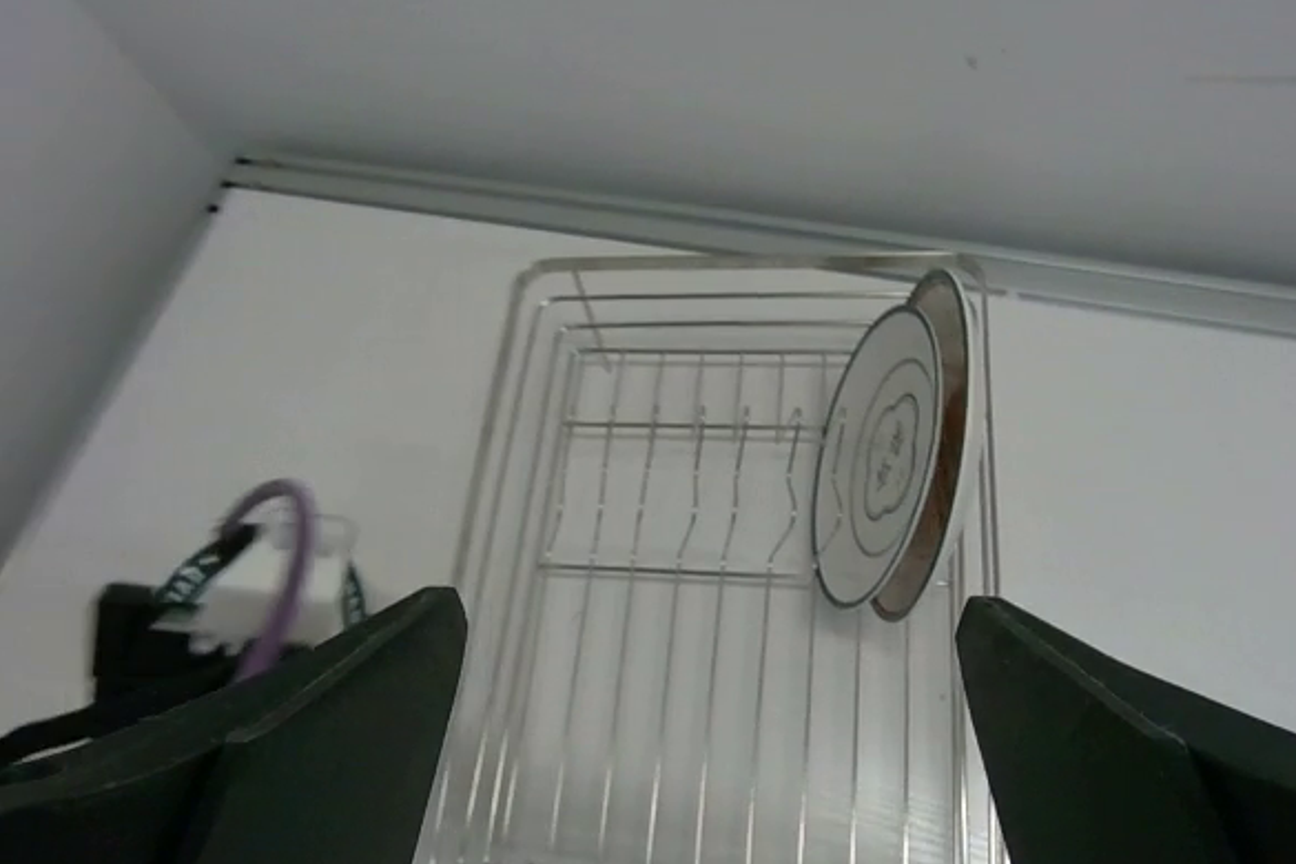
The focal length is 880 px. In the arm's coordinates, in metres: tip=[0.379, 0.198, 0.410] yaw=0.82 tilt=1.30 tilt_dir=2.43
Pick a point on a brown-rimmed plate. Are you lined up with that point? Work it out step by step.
Brown-rimmed plate: pixel (887, 457)
Where the gripper would land if lowered vertically: (815, 815)
Error right in the picture ~ 0.057 m
Error up in the picture ~ 0.186 m
Picture right, in the arm's axes = (cos(yaw), sin(yaw)) = (cos(0.82), sin(0.82)) = (0.682, 0.731)
Picture up, in the arm's axes = (-sin(yaw), cos(yaw)) = (-0.731, 0.682)
Move = error right * picture right + error up * picture up = 0.057 * (0.682, 0.731) + 0.186 * (-0.731, 0.682) = (-0.097, 0.169) m
Goal = tip + move = (0.379, 0.198) + (-0.097, 0.169) = (0.282, 0.367) m
Length of the move = sqrt((-0.097)**2 + 0.169**2) = 0.195 m
Lined up (within 0.02 m)? 0.195 >= 0.02, so no
